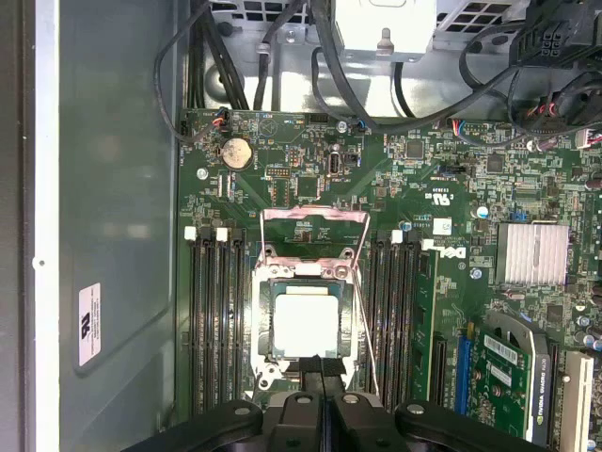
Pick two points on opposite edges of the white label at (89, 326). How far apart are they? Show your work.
Actual size ≈ 3.1 cm
Endpoints: (89, 286), (89, 360)
Size in the image = 360 - 286 = 74 px
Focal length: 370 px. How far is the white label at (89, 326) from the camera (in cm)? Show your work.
Distance = focal length · actual size / size in the image = 370 · 3.1 / 74 = 15.5 cm
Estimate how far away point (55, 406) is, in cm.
11.4
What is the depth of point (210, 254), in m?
0.260
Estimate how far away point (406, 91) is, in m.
0.276
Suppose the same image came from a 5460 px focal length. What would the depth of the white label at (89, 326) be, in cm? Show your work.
Distance = focal length · actual size / size in the image = 5460 · 3.1 / 74 = 228.7 cm
